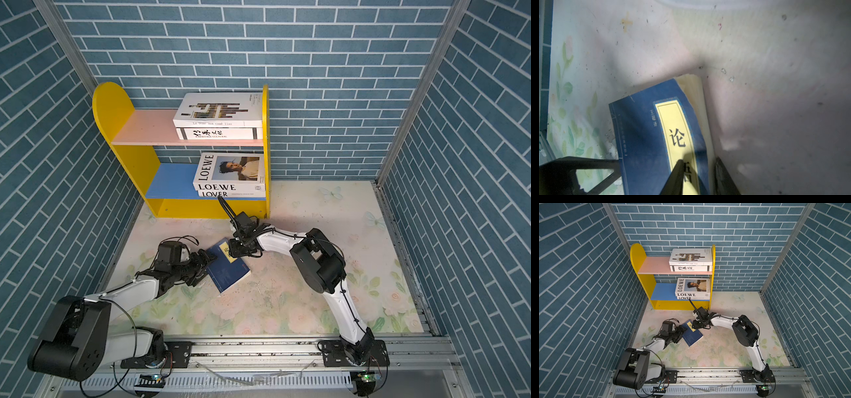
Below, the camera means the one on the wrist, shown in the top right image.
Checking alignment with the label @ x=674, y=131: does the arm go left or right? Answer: left
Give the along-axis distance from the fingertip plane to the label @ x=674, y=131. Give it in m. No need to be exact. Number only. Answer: 0.01
